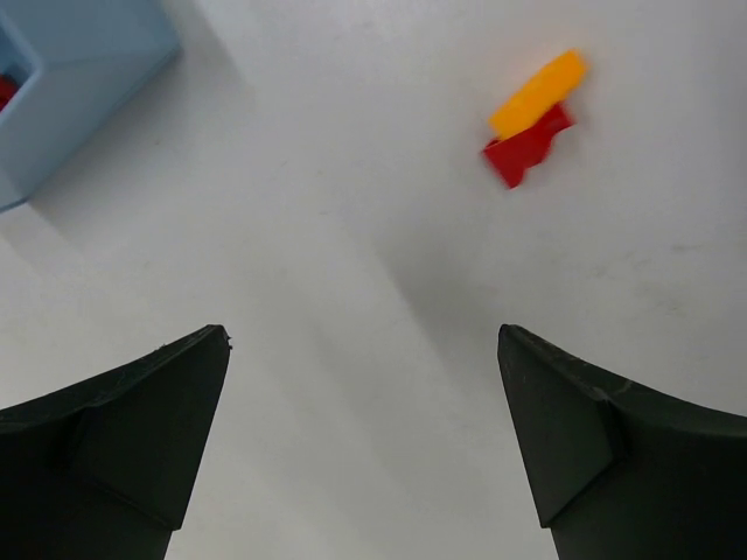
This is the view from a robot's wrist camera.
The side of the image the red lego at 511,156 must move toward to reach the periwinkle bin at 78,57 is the left.
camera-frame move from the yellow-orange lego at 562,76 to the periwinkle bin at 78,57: 161 mm to the left, 5 mm up and 3 mm back
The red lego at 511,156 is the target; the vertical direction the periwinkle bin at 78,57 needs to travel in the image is down.
